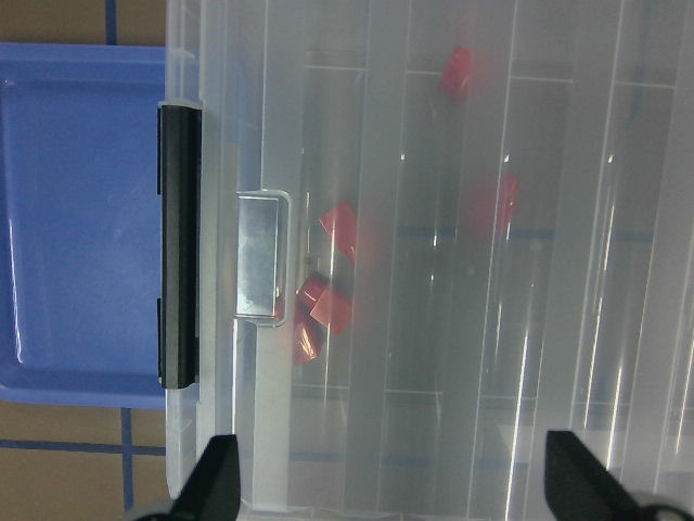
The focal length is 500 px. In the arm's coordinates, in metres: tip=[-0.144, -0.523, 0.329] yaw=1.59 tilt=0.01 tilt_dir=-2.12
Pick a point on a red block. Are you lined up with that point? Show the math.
Red block: pixel (453, 84)
Where the gripper would land: (369, 286)
Offset right in the image ~ 0.047 m
Offset up in the image ~ 0.143 m
Image right, in the arm's axes = (cos(yaw), sin(yaw)) = (cos(1.59), sin(1.59)) = (-0.019, 1.000)
Image up, in the arm's axes = (-sin(yaw), cos(yaw)) = (-1.000, -0.019)
Move = offset right * image right + offset up * image up = 0.047 * (-0.019, 1.000) + 0.143 * (-1.000, -0.019) = (-0.144, 0.044) m
Target = tip + move = (-0.144, -0.523) + (-0.144, 0.044) = (-0.288, -0.479) m
Length of the move = sqrt((-0.144)**2 + 0.044**2) = 0.151 m
Lined up (within 0.02 m)? 0.151 >= 0.02, so no
